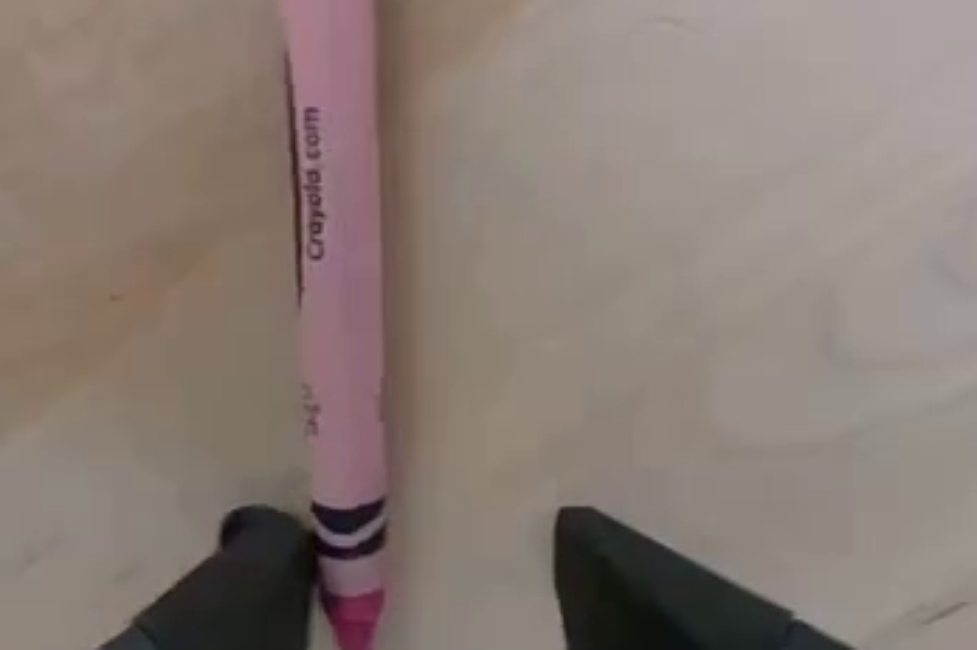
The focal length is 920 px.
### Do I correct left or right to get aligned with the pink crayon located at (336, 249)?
Left

